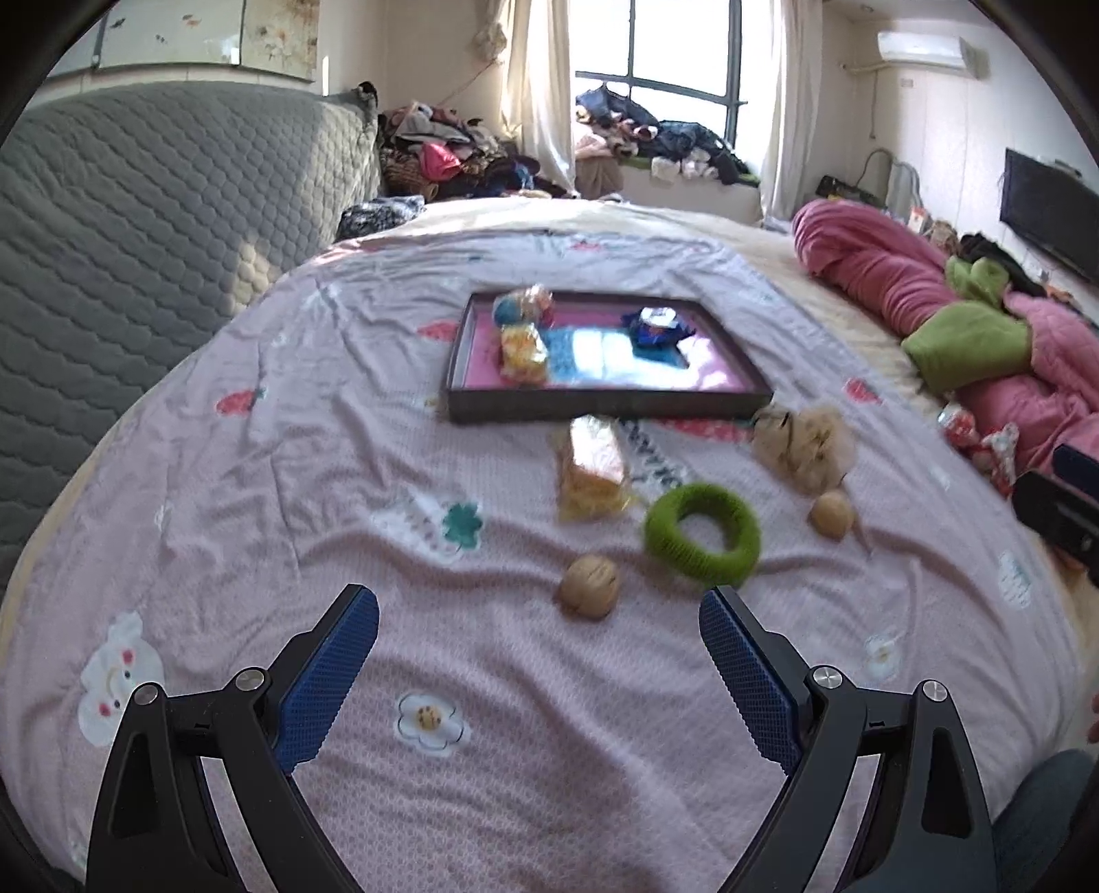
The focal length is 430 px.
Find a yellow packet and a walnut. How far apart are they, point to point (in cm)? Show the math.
Yellow packet: pixel (524, 353), depth ≈ 39.1 cm
Walnut: pixel (588, 586), depth ≈ 21.6 cm
Offset across the image ≈ 17.6 cm
Depth offset = 39.1 - 21.6 = 17.5 cm
Total distance = √(offset across the image² + depth offset²) = √(17.6² + 17.5²) = 24.8 cm
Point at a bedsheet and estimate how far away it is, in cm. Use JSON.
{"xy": [273, 482], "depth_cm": 28.3}
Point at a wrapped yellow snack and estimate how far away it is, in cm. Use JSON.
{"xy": [592, 471], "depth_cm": 27.1}
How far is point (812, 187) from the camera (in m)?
2.159
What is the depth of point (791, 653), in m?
0.075
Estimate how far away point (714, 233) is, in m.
1.134
